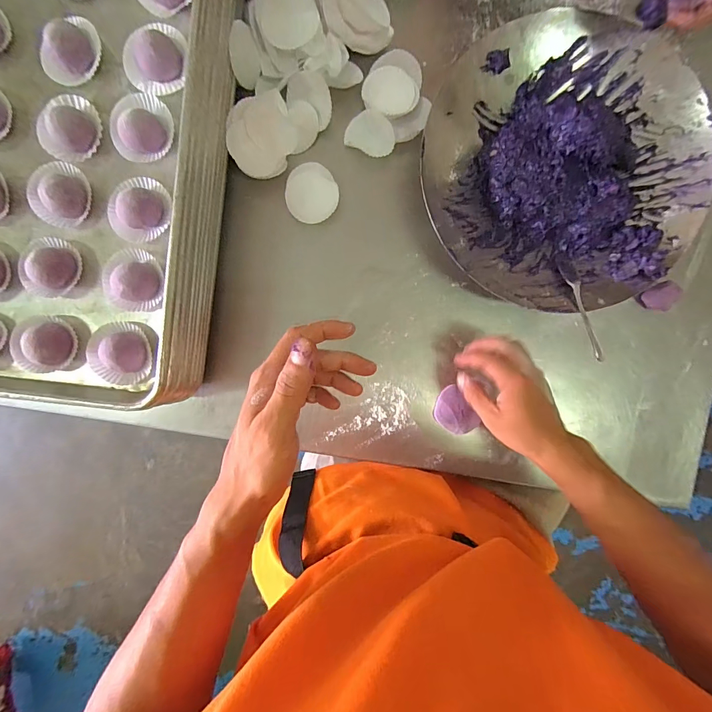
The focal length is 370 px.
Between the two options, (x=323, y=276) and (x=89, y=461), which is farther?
(x=89, y=461)

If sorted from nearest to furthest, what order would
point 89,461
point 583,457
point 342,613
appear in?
point 342,613 → point 583,457 → point 89,461

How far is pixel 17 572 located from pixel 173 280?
5.397 ft

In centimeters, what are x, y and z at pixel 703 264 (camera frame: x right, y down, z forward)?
(43.8, -11.6, 47.2)

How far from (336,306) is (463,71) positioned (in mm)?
287

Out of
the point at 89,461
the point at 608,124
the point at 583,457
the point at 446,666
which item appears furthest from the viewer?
the point at 89,461

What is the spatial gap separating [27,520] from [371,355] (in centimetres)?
161.8

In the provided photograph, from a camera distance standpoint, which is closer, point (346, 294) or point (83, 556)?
point (346, 294)

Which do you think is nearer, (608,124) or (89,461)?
(608,124)

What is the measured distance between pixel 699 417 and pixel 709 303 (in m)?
0.15

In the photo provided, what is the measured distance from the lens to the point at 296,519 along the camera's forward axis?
0.43 meters

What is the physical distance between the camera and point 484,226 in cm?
44.3

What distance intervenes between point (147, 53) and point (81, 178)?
12.9cm

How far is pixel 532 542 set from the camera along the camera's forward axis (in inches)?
18.42

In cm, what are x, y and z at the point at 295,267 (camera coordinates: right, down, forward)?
(-7.3, -10.7, 45.5)

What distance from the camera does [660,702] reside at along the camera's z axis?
206 mm

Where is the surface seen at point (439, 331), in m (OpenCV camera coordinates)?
(0.105, -0.031, 0.473)

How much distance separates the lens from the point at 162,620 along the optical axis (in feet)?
0.83

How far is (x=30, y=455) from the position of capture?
53.37 inches

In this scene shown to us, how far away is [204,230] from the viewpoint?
40.4 cm

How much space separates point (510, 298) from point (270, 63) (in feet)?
1.29

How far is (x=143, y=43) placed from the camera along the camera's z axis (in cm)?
33.7

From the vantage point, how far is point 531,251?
0.45m
